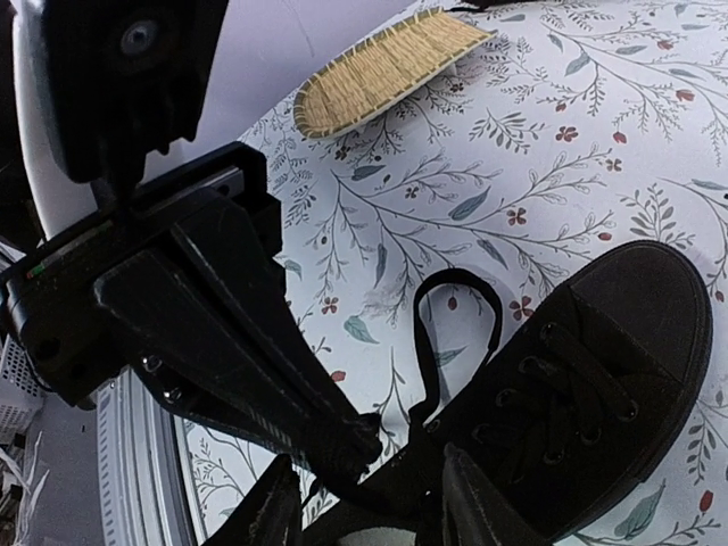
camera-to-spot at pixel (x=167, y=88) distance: 64 mm
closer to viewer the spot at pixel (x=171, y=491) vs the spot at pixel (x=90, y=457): the spot at pixel (x=171, y=491)
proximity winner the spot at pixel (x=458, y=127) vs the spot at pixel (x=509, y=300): the spot at pixel (x=509, y=300)
